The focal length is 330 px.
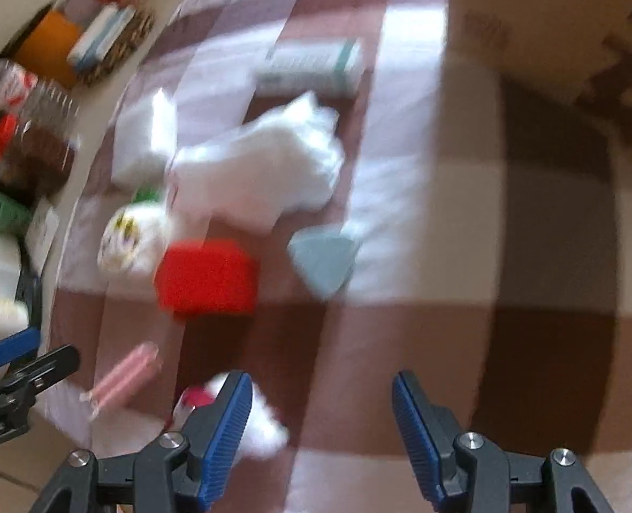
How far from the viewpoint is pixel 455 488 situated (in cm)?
6.0

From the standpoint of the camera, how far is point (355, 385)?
198 millimetres

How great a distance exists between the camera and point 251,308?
21.9 cm

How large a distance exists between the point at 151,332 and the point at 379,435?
0.197 meters

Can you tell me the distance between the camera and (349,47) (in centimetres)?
22.7

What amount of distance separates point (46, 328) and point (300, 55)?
406mm

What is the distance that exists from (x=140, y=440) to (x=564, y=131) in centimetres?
44.6

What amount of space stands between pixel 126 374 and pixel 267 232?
16.0 centimetres

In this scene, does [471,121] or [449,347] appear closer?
[449,347]

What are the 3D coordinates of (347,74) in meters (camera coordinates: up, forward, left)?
(0.142, 0.226, -0.024)

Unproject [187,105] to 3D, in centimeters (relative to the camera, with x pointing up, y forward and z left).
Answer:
(16.0, 29.9, 13.3)

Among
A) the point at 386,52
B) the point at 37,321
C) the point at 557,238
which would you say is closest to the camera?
the point at 557,238

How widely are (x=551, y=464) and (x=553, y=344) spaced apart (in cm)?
14.7

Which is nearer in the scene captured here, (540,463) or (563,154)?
(540,463)

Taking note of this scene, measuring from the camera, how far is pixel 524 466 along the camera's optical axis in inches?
2.46

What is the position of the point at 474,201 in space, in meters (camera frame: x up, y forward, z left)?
(0.039, 0.205, -0.108)

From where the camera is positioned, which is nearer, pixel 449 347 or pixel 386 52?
pixel 449 347

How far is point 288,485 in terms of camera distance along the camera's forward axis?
0.623ft

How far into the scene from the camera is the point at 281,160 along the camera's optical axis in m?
0.207

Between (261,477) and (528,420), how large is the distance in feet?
0.628

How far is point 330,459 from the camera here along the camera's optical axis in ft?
0.620

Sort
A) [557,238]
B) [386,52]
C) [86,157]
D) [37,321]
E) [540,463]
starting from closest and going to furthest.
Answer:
1. [540,463]
2. [557,238]
3. [386,52]
4. [37,321]
5. [86,157]

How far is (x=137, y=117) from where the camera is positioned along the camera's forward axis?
26.4 cm
